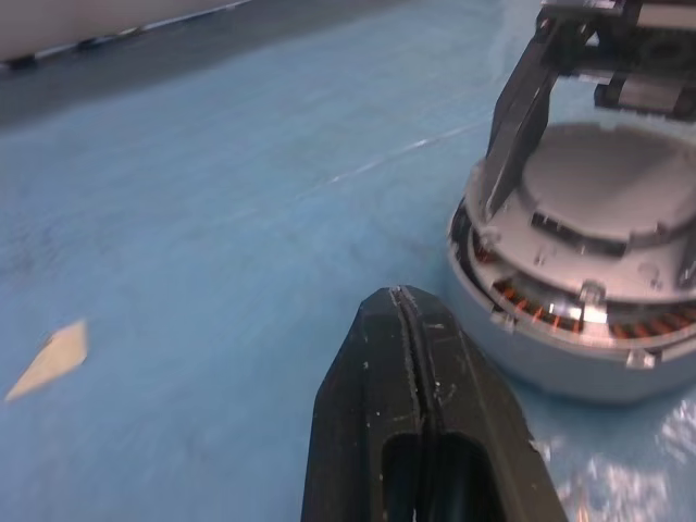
How far is point column 633, row 325 from point column 358, row 258?
[A] 5.8 centimeters
[B] 10.5 centimeters
[C] 18.9 centimeters
[B]
From the camera, how far is point column 633, row 325?
[A] 23.4 centimeters
[B] 11.9 centimeters
[B]
Determine whether point column 487, row 390 is positioned farther from the camera than point column 197, row 352.
[A] Yes
[B] No
[B]
How far are point column 197, row 352 and point column 684, row 182 from each other?
[A] 17.8 centimeters
[B] 26.4 centimeters
[A]
What is the distance between the camera and point column 684, row 182?
[A] 7.5 centimeters
[B] 4.1 centimeters
[C] 13.6 centimeters
[C]
Determine whether point column 358, row 258 is positioned at a distance of less than 8.5 centimeters from the camera.
[A] Yes
[B] No
[B]
Camera distance of point column 461, row 50?
[A] 16.6 centimeters
[B] 7.7 centimeters
[C] 36.0 centimeters
[C]
